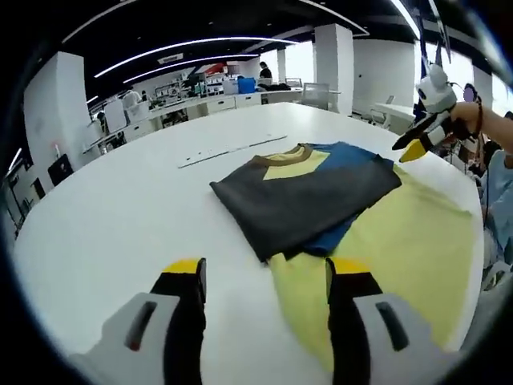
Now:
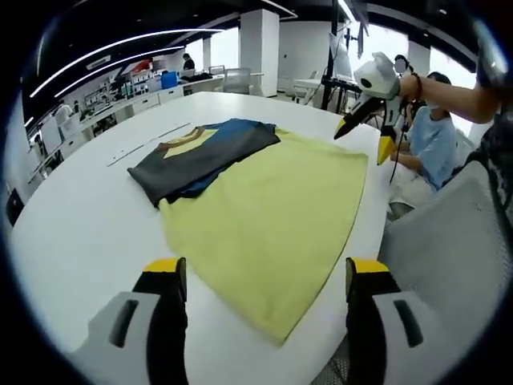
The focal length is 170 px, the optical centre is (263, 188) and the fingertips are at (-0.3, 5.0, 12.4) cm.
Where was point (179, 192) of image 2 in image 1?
[302, 245]
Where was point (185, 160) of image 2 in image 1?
[298, 190]
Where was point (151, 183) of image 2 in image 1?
[248, 215]
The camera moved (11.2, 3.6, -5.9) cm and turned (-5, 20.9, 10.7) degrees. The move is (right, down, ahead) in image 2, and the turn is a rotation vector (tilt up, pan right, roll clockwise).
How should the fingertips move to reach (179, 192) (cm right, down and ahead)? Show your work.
Match in image 1: (302, 245)
Lens distortion: too large to triangulate
Estimated depth: about 23.0 cm
Right of the camera: about -12.6 cm
Down from the camera: about 0.5 cm
Offset = (right, down, depth) - fingertips = (-12.6, 0.5, 23.0) - (-0.3, 5.0, 12.4) = (-12.3, -4.5, 10.6) cm
Would the fingertips close on that exact spot? no
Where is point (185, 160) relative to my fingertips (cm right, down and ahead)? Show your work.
Match in image 1: (298, 190)
Lens distortion: too large to triangulate
Estimated depth: about 30.4 cm
Right of the camera: about -15.4 cm
Down from the camera: about -5.6 cm
Offset = (right, down, depth) - fingertips = (-15.4, -5.6, 30.4) - (-0.3, 5.0, 12.4) = (-15.1, -10.6, 18.0) cm
Would the fingertips close on that exact spot? no
